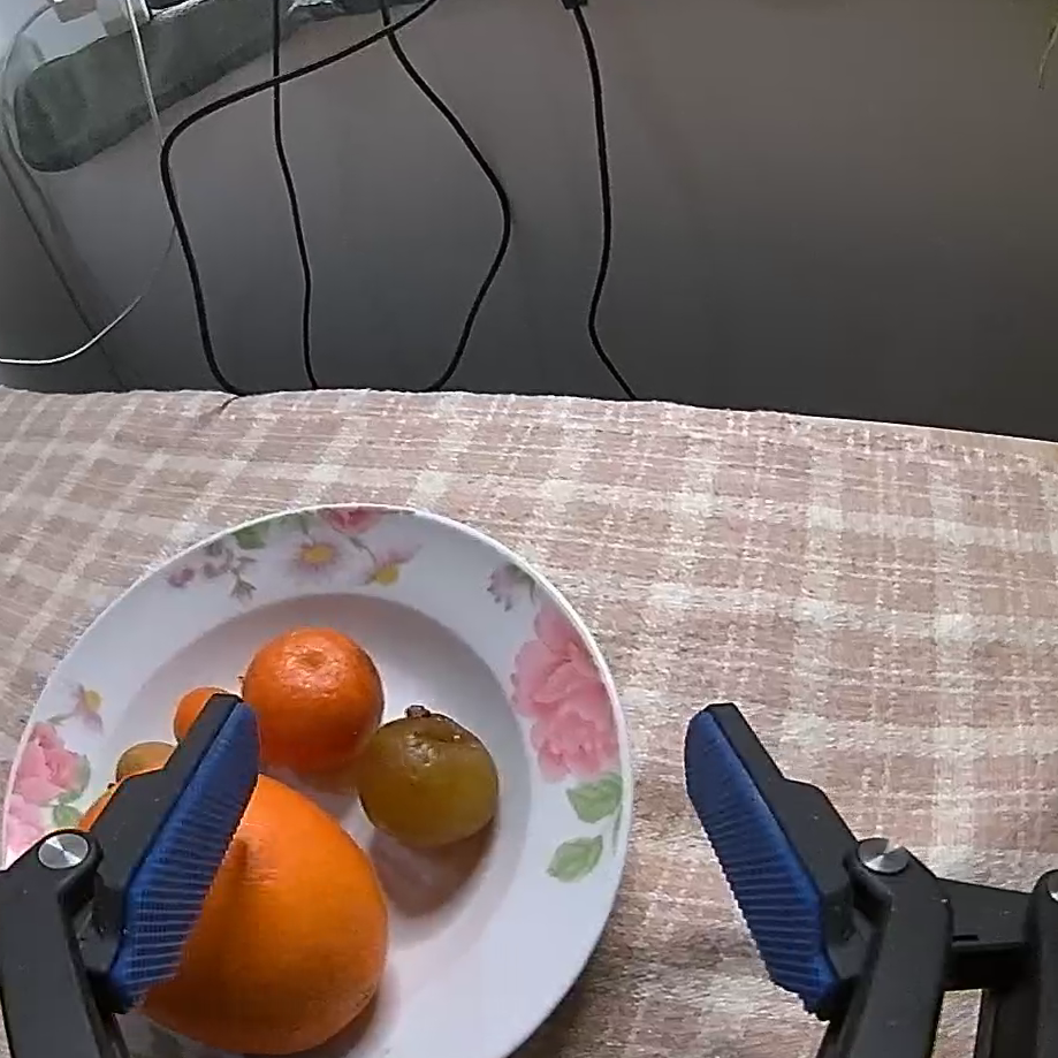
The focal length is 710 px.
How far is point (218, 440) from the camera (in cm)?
32.4
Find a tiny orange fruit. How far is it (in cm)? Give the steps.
Location: (311, 684)
Opposite edges: (293, 629), (337, 769)
Span in pixels = sqrt((337 - 293)^2 + (769 - 629)^2) = 147 px
Real span ≈ 3.9 cm
Depth = focal length * real span / span in pixels = 710 * 3.9 / 147 = 18.8 cm
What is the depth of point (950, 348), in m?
0.32
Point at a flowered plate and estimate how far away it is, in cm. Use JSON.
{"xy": [496, 923], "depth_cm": 14.2}
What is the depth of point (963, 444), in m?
0.22
